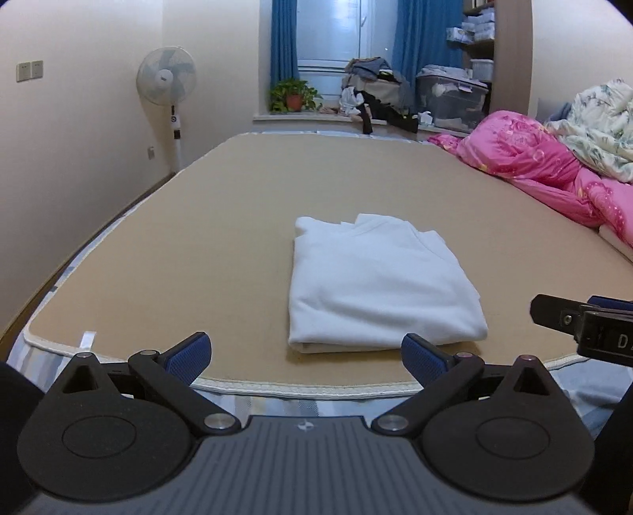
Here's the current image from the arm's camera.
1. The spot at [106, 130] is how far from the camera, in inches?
53.0 inches
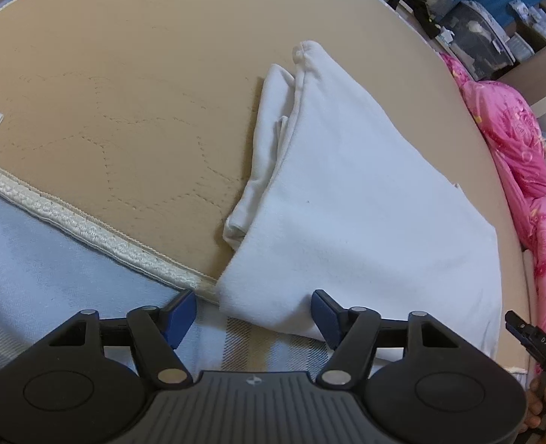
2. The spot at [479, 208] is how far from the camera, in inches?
20.1 inches
